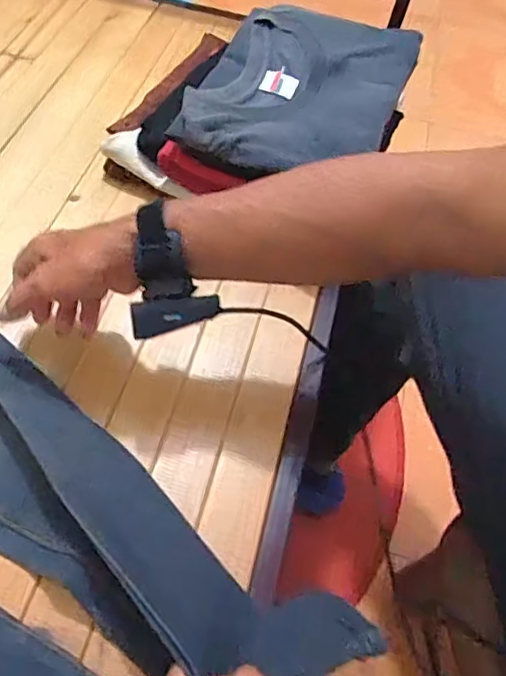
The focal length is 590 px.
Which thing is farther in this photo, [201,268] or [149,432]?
[149,432]

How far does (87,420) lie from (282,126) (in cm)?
36.3

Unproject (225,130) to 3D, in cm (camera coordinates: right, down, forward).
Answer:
(-2.9, -21.3, 58.1)

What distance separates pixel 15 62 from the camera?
0.758 meters

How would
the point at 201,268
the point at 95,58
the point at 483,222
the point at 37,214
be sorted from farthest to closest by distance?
the point at 95,58 > the point at 37,214 > the point at 201,268 > the point at 483,222

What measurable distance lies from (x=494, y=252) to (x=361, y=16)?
68.81 inches

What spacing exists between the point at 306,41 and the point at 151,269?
42.5cm

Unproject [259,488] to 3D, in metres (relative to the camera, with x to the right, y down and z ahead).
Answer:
(0.002, 0.119, 0.508)

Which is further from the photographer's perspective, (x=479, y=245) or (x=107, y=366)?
(x=107, y=366)

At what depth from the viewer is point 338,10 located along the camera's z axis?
1.849 m

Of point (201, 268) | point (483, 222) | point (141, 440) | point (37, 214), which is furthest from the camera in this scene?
point (37, 214)

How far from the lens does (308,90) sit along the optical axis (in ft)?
2.169

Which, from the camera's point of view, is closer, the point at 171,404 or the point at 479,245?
the point at 479,245

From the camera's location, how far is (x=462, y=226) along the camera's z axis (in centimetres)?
37.5

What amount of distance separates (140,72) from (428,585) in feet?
2.511

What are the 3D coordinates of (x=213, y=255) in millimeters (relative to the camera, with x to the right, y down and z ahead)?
(-30, -63, 429)

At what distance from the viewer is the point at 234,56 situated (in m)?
0.675

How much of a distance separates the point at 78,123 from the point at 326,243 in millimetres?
488

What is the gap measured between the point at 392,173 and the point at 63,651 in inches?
15.34

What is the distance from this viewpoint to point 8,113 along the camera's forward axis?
28.01 inches

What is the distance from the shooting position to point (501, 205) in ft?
1.190

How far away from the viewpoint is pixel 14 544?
17.79 inches

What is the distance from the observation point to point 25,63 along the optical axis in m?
0.760
